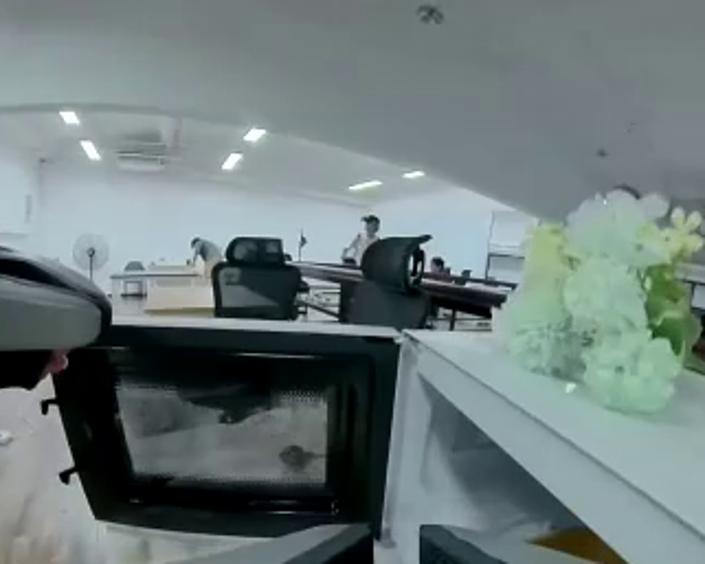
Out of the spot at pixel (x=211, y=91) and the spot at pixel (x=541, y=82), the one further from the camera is the spot at pixel (x=541, y=82).
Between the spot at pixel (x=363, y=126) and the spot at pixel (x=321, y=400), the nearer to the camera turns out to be the spot at pixel (x=321, y=400).
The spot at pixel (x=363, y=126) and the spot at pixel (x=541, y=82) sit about 1.98 m from each other.
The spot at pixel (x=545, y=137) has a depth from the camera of 3.93 m.
